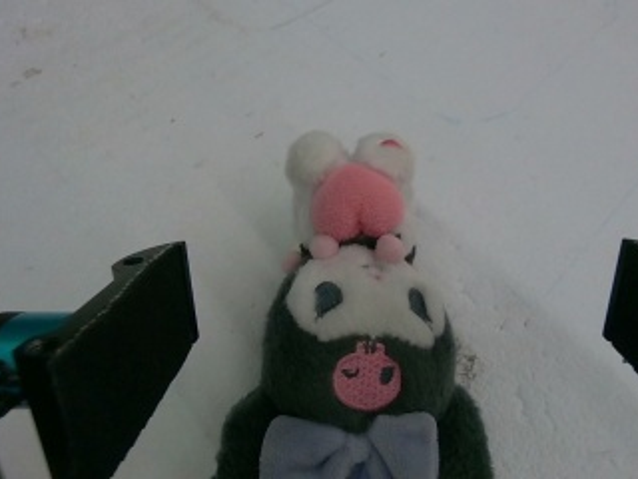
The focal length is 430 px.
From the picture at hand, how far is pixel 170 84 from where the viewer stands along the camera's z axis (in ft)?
0.767

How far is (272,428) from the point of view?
11.9 cm

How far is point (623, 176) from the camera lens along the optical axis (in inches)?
7.98

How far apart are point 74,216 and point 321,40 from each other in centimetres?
15.9

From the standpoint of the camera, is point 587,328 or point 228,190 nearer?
point 587,328

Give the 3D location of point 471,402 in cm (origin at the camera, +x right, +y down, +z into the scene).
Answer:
(4.9, 5.2, 13.4)

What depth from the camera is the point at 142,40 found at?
0.250 m

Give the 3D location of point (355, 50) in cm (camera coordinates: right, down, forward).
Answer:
(2.1, -10.7, 24.5)

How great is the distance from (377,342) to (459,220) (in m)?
0.097

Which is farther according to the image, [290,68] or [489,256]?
[290,68]

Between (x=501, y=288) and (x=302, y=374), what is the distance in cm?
10.3

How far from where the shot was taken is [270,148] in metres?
0.214

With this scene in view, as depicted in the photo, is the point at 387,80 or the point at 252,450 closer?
the point at 252,450

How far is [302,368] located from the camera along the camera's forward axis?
0.117m

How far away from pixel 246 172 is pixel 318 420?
12.6 centimetres

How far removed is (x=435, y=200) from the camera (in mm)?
199

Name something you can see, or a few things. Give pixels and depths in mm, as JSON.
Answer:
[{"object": "plush toy", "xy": [359, 360], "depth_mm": 115}]

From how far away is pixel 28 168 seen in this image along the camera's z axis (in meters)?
0.210
